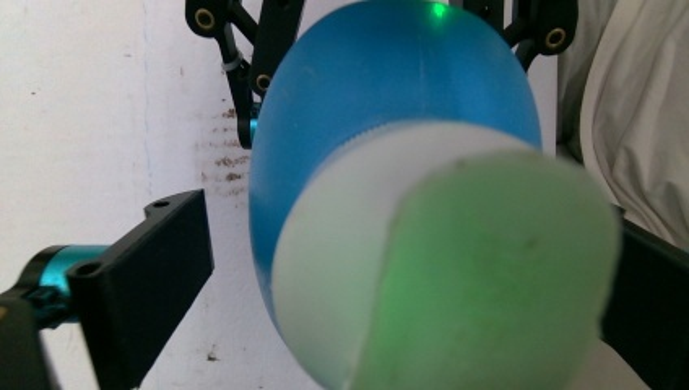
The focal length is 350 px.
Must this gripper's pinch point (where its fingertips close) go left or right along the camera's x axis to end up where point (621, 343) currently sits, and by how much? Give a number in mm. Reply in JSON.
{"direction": "right", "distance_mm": 50}

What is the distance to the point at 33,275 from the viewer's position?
69 mm

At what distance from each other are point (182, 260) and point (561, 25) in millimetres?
124

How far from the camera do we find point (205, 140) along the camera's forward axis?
254 mm

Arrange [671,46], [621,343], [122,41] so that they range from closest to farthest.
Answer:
[621,343], [122,41], [671,46]

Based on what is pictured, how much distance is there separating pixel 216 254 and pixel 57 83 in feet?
0.544

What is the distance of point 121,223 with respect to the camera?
0.836 ft

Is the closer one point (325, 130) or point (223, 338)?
point (325, 130)

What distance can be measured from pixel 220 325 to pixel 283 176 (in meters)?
0.214

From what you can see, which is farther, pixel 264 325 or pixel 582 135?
pixel 582 135

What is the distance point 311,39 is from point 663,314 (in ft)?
0.316

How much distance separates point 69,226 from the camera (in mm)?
254

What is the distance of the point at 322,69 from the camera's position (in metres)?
0.087

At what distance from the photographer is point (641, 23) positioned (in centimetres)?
32.4

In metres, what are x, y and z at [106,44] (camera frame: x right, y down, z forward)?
(-0.170, -0.107, 0.249)

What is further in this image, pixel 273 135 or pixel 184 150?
pixel 184 150

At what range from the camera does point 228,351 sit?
26.1 cm

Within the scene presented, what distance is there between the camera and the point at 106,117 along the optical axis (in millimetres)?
251

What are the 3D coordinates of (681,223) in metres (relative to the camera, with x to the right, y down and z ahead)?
(0.295, 0.025, 0.307)

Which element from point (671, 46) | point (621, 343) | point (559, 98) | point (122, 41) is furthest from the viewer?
point (559, 98)

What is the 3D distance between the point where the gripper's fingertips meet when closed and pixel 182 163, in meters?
0.192

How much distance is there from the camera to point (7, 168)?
0.823ft

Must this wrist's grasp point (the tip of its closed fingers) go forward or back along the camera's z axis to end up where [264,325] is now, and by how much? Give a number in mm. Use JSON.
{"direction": "forward", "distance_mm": 148}

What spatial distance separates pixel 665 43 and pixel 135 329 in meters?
0.438

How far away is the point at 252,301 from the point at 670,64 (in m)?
0.406

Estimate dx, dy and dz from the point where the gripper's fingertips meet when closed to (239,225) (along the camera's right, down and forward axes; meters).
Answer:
(-0.086, 0.014, 0.144)

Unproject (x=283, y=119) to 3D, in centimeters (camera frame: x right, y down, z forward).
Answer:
(-1.6, -1.9, 9.1)
